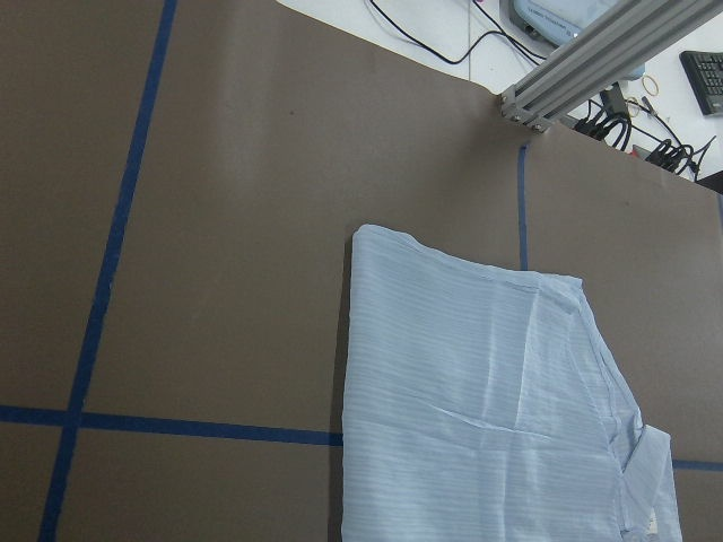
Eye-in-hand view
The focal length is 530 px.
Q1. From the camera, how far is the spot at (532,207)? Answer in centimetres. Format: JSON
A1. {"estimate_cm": 60.2}

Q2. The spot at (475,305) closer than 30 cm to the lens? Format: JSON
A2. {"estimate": false}

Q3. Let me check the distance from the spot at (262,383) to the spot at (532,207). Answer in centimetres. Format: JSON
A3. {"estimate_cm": 37.2}

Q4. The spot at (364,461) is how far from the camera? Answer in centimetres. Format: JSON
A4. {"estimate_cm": 42.3}

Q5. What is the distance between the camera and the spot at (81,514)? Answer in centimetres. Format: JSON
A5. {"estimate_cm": 33.2}

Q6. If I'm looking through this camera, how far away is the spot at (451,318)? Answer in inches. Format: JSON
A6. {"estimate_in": 19.9}

